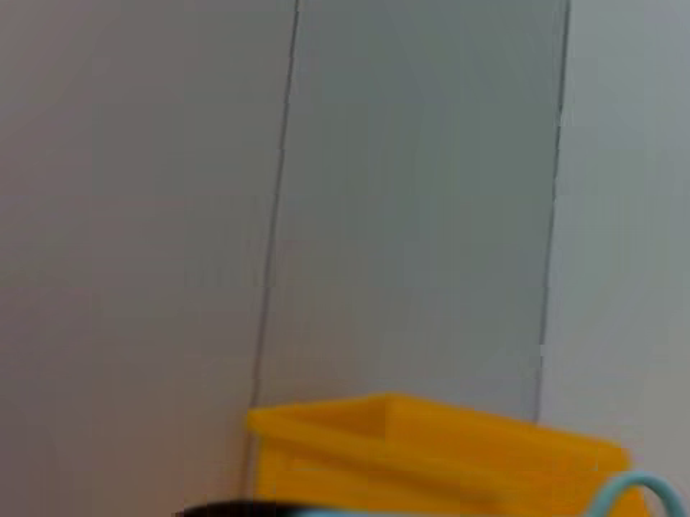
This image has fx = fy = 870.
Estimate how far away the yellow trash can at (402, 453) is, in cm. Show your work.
True size ≈ 22.3 cm
Edge pixels: (259, 448), (628, 461)
Apparent size = √((628 - 259)² + (461 - 448)²) = 369 px
Depth = focal length · true size / apparent size = 870 · 22.3 / 369 = 52.6 cm
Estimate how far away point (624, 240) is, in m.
0.879
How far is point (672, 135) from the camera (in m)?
0.870
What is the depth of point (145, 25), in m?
0.493
